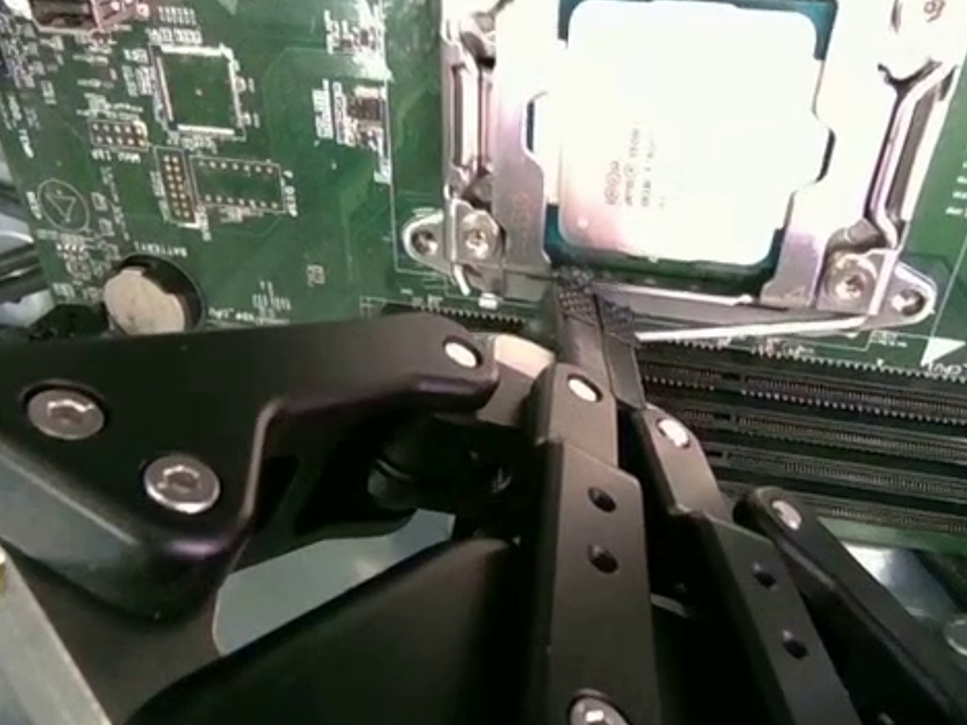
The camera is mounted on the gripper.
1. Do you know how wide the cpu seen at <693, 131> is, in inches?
About 1.9 inches, judging by the image.
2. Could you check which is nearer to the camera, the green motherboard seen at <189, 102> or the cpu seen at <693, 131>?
The cpu is nearer the lens.
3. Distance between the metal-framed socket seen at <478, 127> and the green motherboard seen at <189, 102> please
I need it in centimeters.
roughly 6.1 centimeters
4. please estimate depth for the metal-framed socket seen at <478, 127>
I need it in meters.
Close to 0.146 meters.
